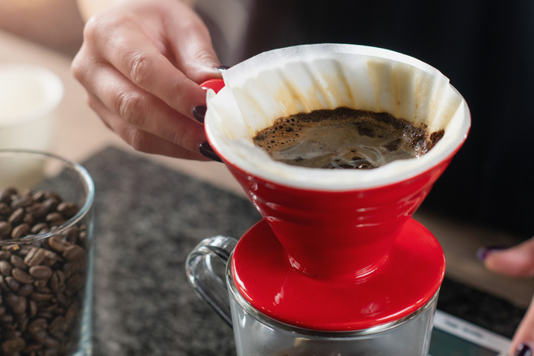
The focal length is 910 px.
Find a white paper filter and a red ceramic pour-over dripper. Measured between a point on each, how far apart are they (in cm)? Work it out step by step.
White paper filter: pixel (332, 90), depth ≈ 42.3 cm
Red ceramic pour-over dripper: pixel (337, 250), depth ≈ 39.1 cm
Offset across the image ≈ 7.2 cm
Depth offset = 42.3 − 39.1 = 3.2 cm
Total distance = √(offset across the image² + depth offset²) = √(7.2² + 3.2²) = 7.9 cm
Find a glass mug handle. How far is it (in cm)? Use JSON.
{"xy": [212, 272], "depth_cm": 47.3}
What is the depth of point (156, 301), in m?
0.627
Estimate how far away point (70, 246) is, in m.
0.507
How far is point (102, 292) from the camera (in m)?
0.636
